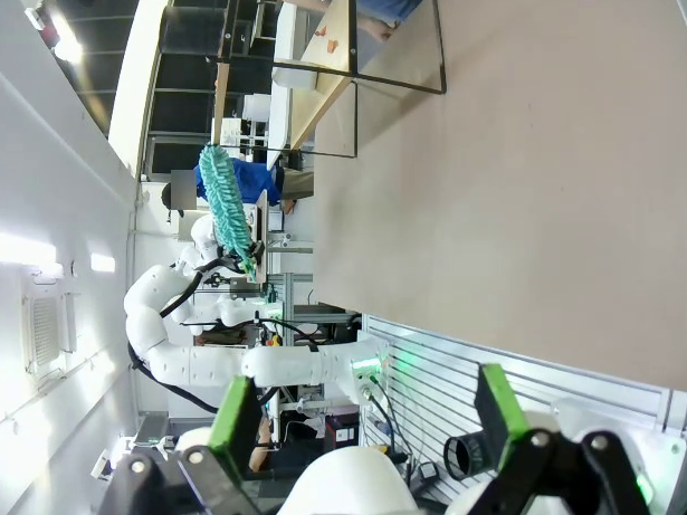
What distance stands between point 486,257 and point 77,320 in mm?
3891

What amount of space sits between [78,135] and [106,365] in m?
2.596

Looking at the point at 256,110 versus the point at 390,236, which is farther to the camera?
the point at 256,110

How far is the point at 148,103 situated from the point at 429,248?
19.030 ft

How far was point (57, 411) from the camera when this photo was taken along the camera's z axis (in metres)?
2.483

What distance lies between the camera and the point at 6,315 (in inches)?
74.85

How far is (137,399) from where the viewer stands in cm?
538.9

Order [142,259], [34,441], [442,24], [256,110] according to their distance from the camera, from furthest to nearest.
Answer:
[142,259] → [256,110] → [34,441] → [442,24]

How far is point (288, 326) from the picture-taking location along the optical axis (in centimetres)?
234.2

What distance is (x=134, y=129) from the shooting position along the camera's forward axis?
16.632ft

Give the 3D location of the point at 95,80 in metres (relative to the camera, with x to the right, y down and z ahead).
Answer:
(-3.623, -2.599, 4.715)

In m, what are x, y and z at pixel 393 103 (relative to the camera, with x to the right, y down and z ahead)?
(0.100, -0.308, 0.762)

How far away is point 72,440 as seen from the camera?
274.2 cm

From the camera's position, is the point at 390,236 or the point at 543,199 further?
the point at 390,236

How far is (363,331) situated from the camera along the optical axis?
1262 millimetres

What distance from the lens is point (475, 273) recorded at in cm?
52.0

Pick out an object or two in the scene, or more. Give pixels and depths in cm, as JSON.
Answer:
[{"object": "shelf", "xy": [323, 45], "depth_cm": 66.1}]

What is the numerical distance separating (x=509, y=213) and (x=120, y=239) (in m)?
5.417
